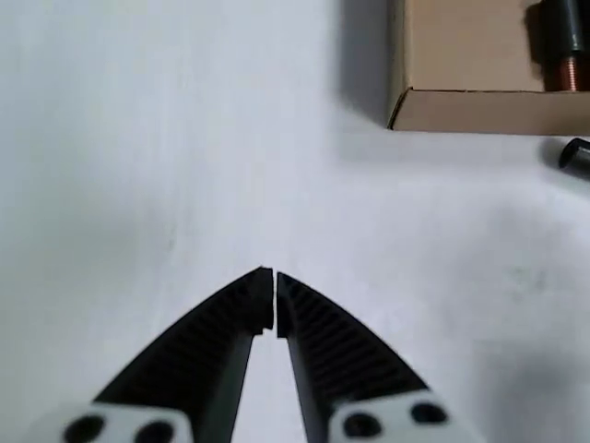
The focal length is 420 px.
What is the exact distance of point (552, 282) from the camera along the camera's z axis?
0.230 m

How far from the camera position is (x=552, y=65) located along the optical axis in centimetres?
25.2

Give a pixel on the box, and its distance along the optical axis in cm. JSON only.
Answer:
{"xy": [479, 111], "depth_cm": 21.8}

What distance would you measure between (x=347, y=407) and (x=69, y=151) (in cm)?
24.9

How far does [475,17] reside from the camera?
0.269m

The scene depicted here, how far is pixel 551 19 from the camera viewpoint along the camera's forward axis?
25.1cm

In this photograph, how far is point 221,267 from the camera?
0.241 m

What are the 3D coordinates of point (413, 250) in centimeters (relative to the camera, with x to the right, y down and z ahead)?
(6.7, 1.7, 23.7)

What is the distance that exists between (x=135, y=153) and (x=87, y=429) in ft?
0.697

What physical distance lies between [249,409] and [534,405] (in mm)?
150

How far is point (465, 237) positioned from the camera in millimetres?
237

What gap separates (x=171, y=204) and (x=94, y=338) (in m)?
0.087

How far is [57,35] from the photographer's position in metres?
0.278

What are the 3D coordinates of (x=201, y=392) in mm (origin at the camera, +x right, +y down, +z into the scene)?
(-19, 34, 83)

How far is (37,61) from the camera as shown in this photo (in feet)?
0.901
